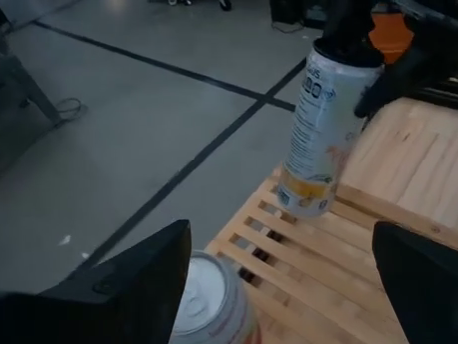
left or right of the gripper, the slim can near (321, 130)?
Right.
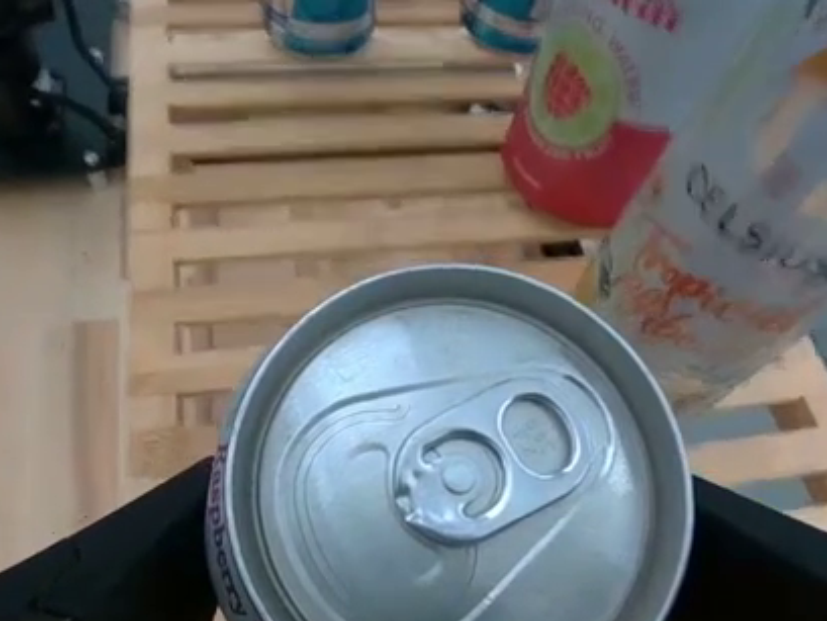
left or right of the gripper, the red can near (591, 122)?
Right.
